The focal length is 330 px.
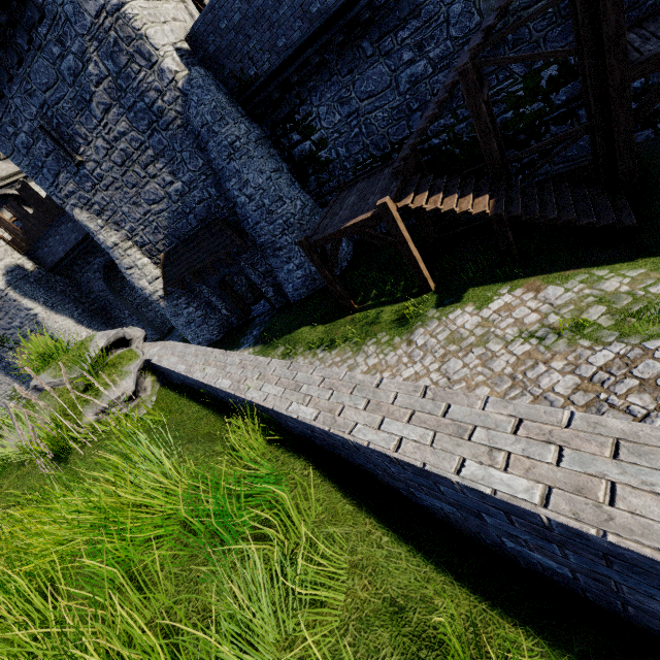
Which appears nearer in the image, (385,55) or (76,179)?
(385,55)

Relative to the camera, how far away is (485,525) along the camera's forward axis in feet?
6.47

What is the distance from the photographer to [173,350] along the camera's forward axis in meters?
5.68

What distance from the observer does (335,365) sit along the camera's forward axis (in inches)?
420

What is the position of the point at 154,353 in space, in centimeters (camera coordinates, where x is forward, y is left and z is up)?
(623, 332, -44)

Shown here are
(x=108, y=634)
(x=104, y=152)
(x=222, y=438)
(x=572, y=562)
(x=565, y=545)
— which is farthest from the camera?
(x=104, y=152)

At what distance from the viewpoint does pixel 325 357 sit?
11.4 meters

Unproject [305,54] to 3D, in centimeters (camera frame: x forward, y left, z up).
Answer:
(1104, 81, 923)

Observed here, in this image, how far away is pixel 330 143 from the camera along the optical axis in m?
13.3

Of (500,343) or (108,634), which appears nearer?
(108,634)

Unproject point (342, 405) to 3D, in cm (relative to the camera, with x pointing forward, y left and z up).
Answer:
(241, -9, -55)

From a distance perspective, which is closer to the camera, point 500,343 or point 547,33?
point 500,343

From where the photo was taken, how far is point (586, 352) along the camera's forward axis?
19.9 ft

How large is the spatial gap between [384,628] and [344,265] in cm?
1406

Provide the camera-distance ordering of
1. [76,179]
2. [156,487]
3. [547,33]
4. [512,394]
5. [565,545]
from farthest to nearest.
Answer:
[76,179]
[547,33]
[512,394]
[156,487]
[565,545]

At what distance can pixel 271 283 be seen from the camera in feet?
55.0

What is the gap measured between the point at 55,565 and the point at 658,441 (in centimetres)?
453

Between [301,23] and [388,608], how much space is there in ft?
46.5

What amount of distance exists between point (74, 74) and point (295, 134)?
8044 mm

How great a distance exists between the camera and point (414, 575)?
6.73 ft

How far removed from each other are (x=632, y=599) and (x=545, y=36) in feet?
42.7

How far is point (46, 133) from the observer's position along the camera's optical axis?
44.4 feet

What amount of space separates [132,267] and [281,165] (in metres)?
9.88
